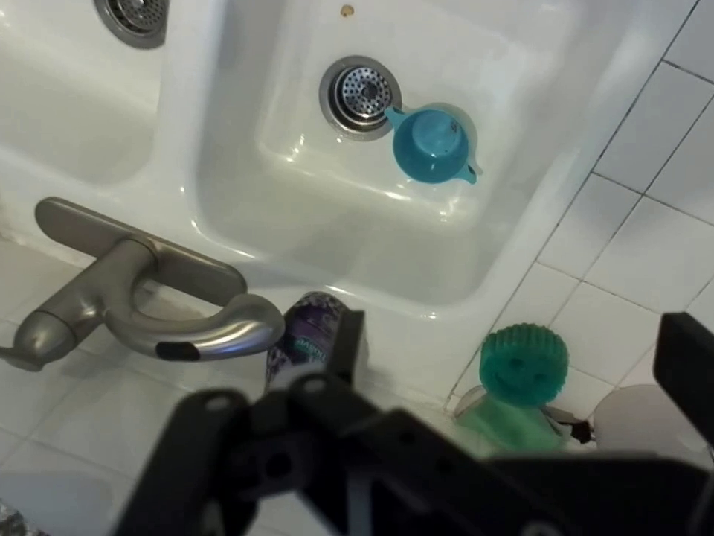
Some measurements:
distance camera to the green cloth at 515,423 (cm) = 66.8
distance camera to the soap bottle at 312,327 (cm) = 59.7
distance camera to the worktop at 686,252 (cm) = 54.5
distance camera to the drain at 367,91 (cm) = 71.2
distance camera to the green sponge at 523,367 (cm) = 60.2
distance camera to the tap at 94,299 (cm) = 55.2
